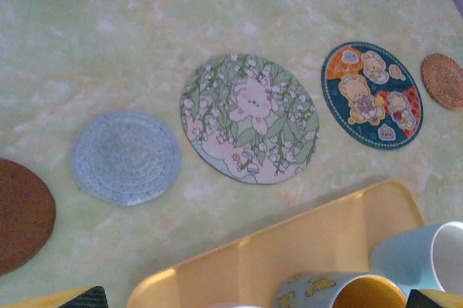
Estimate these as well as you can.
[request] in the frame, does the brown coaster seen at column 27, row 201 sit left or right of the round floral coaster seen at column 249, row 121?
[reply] left
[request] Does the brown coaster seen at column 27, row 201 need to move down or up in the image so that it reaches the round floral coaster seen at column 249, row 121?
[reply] up
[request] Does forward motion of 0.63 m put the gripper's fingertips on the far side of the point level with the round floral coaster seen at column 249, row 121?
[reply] Yes.
